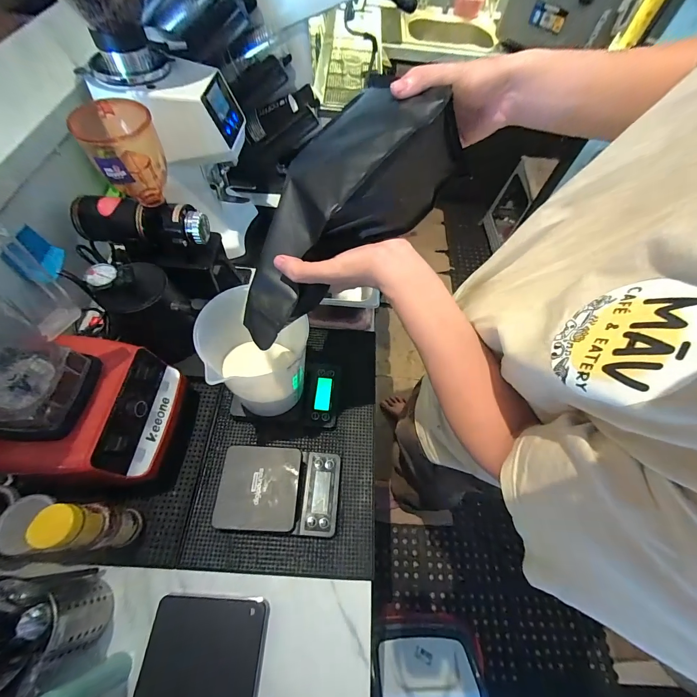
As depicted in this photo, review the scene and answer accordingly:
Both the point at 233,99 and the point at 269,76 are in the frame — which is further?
the point at 269,76

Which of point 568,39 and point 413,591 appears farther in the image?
point 568,39

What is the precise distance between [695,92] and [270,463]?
604 millimetres

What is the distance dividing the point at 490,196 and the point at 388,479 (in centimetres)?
158.9

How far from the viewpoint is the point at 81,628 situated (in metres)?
0.412

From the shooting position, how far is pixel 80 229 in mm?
577

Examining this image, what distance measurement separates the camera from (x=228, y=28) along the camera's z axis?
2.103 ft

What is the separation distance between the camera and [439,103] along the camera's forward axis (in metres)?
0.297

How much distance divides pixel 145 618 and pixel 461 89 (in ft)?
2.481

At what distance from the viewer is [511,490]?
0.982 ft

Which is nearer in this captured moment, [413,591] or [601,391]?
[601,391]

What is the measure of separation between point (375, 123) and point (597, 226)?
0.222 m

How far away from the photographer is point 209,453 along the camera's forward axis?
581 millimetres

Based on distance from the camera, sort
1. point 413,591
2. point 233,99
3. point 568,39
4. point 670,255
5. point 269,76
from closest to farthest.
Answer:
point 670,255, point 233,99, point 269,76, point 413,591, point 568,39

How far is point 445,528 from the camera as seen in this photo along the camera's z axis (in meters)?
1.248

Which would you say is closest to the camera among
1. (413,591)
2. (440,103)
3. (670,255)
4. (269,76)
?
(670,255)

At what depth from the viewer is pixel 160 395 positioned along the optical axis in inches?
20.55

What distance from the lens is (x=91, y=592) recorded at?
0.451m

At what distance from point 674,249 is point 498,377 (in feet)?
0.614

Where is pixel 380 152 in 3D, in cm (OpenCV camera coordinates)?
(3.0, -18.1, 30.5)

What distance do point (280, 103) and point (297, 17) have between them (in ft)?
0.514

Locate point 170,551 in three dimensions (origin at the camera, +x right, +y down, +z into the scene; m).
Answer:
(-0.268, 0.305, 0.496)

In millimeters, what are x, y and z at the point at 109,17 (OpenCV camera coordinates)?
(-341, -473, 471)
